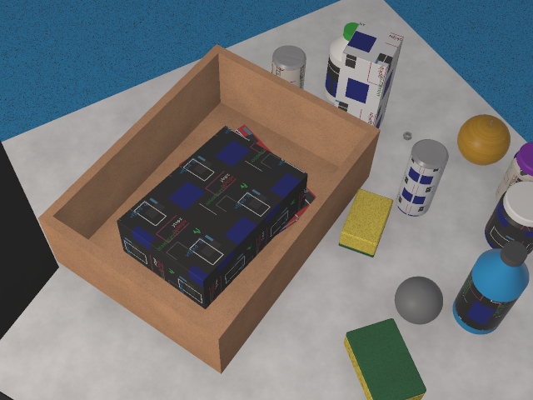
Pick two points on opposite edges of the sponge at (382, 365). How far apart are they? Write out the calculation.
Physical size: about 7.4 cm
Endpoints: (358, 376), (409, 354)
Apparent size = sqrt((409 - 358)^2 + (376 - 354)^2) = 56 px
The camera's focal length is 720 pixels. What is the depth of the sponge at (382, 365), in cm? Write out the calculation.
Distance from the camera = focal length * physical size / apparent size = 720 * 7.4 / 56 = 95.1 cm
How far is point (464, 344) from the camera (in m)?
1.005
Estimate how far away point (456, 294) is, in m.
1.047
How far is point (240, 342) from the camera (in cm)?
97.7
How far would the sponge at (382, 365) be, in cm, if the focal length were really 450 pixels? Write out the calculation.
Distance from the camera = focal length * physical size / apparent size = 450 * 7.4 / 56 = 59.5 cm
